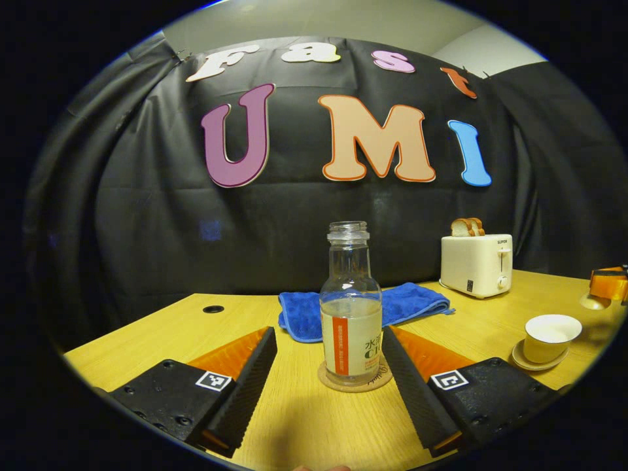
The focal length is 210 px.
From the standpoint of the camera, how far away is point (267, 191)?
1.712 feet

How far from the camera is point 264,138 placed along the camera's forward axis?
0.502 m

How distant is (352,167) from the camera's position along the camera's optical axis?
0.516 m

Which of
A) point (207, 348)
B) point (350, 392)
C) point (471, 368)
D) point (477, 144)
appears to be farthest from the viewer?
point (477, 144)

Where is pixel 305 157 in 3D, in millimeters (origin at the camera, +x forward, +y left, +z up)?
(515, 26, 233)

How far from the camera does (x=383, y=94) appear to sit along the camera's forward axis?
0.506 m

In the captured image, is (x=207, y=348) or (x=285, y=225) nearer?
(x=207, y=348)

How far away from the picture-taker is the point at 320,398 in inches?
5.73

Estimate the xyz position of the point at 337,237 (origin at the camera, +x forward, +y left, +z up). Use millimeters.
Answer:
(170, -19, -2)

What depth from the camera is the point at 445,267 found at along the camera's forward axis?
50.0cm

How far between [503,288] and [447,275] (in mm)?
181

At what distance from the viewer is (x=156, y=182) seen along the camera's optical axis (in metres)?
0.508

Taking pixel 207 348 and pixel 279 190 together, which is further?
pixel 279 190

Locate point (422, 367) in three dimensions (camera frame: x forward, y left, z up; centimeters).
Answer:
(7.7, -5.5, -7.8)

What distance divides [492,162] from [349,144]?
20.64 inches

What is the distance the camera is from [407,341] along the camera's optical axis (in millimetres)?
110

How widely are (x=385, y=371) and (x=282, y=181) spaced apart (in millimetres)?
502

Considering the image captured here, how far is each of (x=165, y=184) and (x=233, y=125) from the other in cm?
28.7

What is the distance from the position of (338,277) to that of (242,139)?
0.529 m

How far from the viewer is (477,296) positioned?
0.343 meters

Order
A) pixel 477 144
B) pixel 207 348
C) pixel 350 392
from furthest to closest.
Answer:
pixel 477 144 > pixel 207 348 > pixel 350 392

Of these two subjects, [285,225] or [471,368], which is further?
[285,225]

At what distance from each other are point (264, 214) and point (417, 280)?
1.563ft
